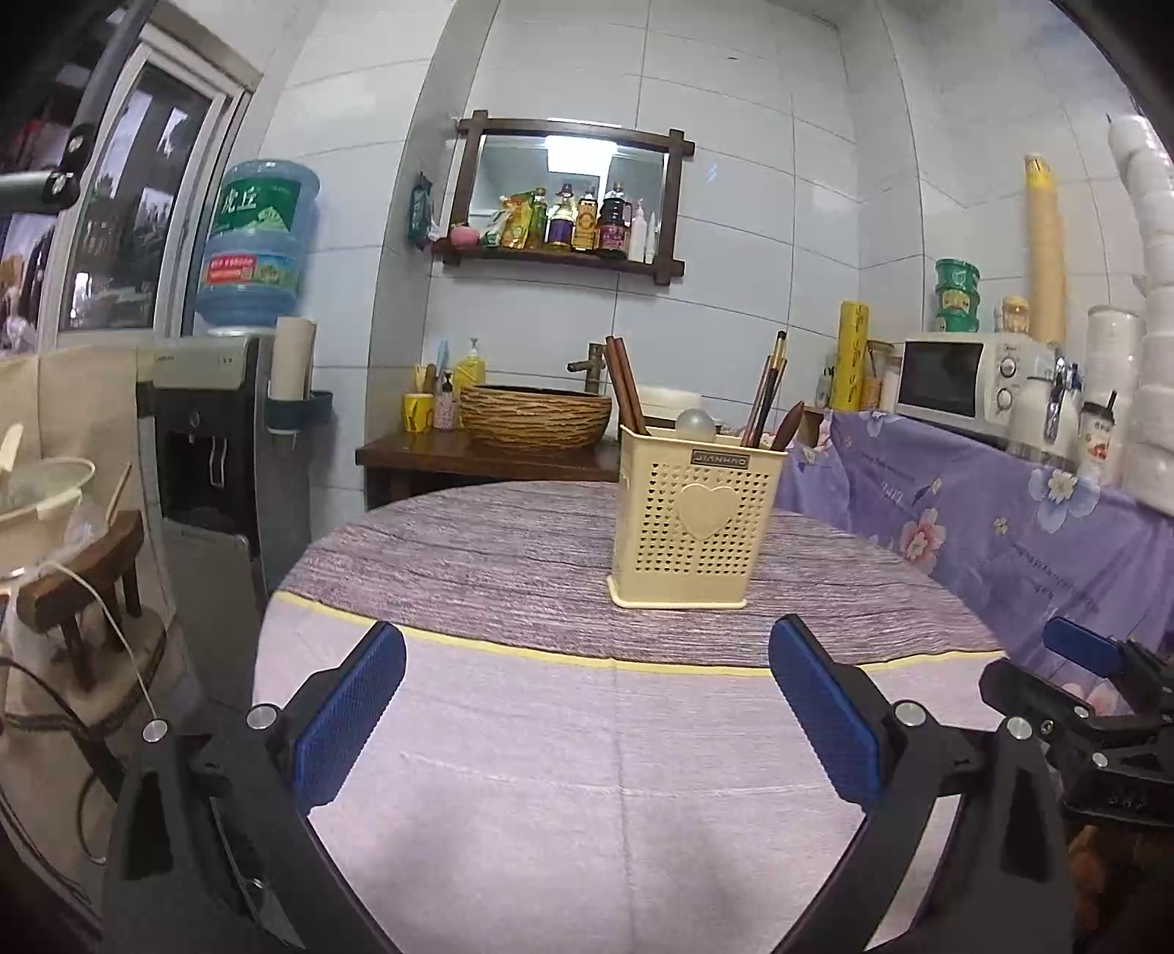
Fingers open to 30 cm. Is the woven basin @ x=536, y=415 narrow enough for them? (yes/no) Yes.
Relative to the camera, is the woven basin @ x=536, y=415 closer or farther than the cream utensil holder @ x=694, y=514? Farther.
